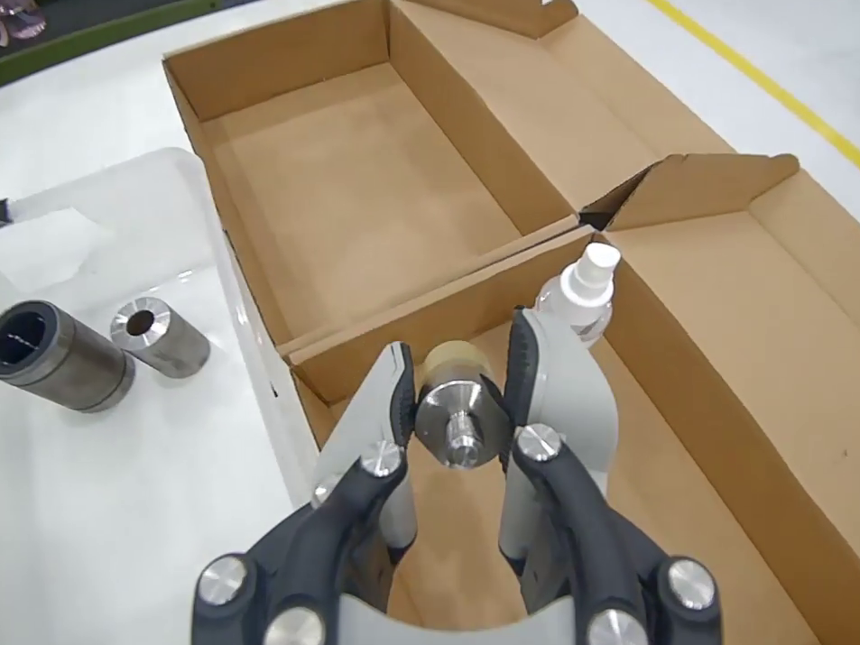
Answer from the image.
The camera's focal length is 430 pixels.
Would choosing the yellowish cap @ (454, 403) be an error if the request was for whichever of the yellowish cap @ (454, 403) and the small steel sleeve @ (161, 333) is further left in the image? yes
Would a stick that only spans the distance from the camera to the yellowish cap @ (454, 403) be long enough to touch the white spray bottle @ (583, 296) from the camera? no
If a printer prints this photo starting from its top edge, which of the yellowish cap @ (454, 403) or the white spray bottle @ (583, 296) gets printed first? the white spray bottle
To slide the white spray bottle @ (583, 296) horizontally in the image until it touches the small steel sleeve @ (161, 333), which way does the white spray bottle @ (583, 296) move, left or right? left
With +z pointing forward from the camera, does the yellowish cap @ (454, 403) have the greater z coordinate compared with the white spray bottle @ (583, 296)? no
After a top-bottom mirror of this image, would the white spray bottle @ (583, 296) sit in the left or right half? right
